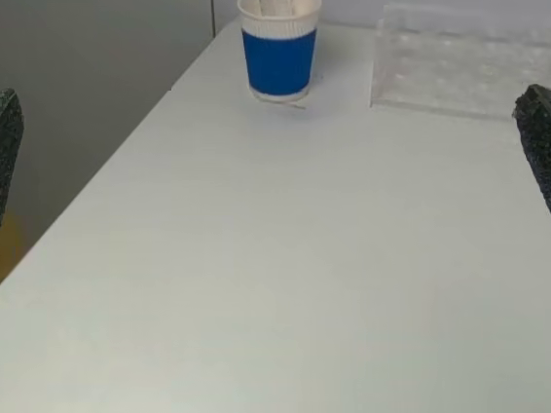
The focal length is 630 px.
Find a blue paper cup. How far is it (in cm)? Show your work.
Location: (278, 38)
Edges: (244, 47), (314, 42)
Span in the image = √((314 - 244)² + (47 - 42)²) = 70 px
Physical span ≈ 6.5 cm
Depth = focal length × physical span / span in the image = 630 × 6.5 / 70 = 58.5 cm
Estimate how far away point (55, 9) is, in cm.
90.4
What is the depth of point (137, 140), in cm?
56.2
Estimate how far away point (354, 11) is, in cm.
73.7
